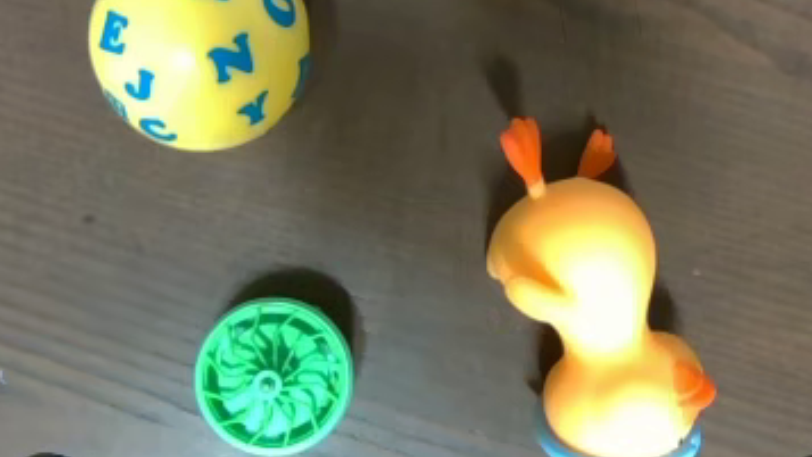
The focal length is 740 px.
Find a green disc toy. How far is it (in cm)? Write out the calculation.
Position in the image: (274, 360)
Opposite edges: (275, 298), (275, 455)
Size in the image = 455 - 298 = 157 px
Real size ~ 5.1 cm
Depth = focal length * real size / size in the image = 740 * 5.1 / 157 = 24.0 cm
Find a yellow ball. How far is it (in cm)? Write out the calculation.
Position in the image: (199, 14)
Opposite edges: (89, 42), (308, 42)
Size in the image = 308 - 89 = 219 px
Real size ~ 6.2 cm
Depth = focal length * real size / size in the image = 740 * 6.2 / 219 = 20.9 cm
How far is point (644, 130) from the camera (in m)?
0.277
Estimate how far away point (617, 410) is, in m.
0.227
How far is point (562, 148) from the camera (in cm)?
27.5
